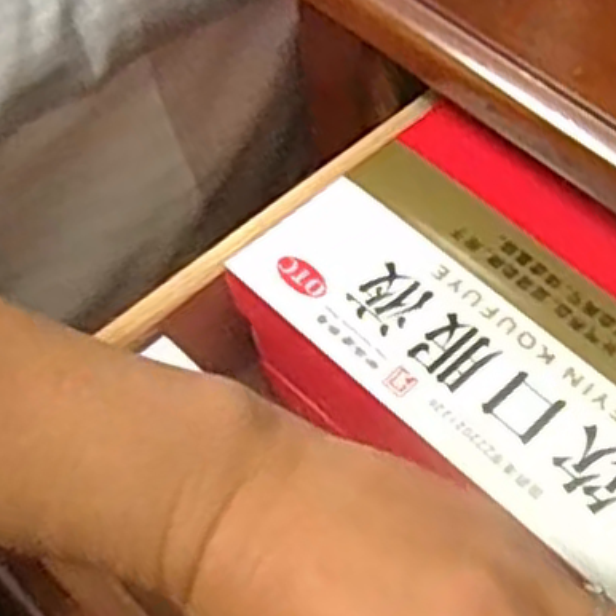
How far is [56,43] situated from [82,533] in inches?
10.45

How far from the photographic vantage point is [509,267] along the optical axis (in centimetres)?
39.4

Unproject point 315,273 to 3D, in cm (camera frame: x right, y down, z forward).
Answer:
(0.4, -1.3, 40.3)

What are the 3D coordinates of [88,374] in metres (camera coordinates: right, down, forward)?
(-0.051, 0.016, 0.254)

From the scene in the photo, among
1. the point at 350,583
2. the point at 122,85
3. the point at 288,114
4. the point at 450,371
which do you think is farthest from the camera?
the point at 288,114

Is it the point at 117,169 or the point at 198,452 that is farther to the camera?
the point at 117,169

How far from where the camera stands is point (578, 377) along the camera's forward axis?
365 mm

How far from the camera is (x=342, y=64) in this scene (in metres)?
0.519

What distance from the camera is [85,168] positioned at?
48.7 centimetres

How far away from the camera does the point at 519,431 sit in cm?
35.7

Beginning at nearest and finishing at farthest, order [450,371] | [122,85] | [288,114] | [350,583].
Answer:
[350,583]
[450,371]
[122,85]
[288,114]

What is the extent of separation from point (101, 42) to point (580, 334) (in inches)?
9.49

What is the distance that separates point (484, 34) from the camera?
0.380m

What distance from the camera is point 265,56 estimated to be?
1.671 feet

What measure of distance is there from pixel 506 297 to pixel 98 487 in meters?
0.191

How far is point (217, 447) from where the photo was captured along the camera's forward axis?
256 mm

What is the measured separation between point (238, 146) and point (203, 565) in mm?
309

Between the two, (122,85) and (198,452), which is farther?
(122,85)

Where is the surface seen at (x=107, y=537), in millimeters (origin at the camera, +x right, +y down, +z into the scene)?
(-46, 54, 250)

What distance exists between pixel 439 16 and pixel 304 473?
0.670 ft

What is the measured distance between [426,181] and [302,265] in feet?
0.211

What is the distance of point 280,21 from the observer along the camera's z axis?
50.2 cm
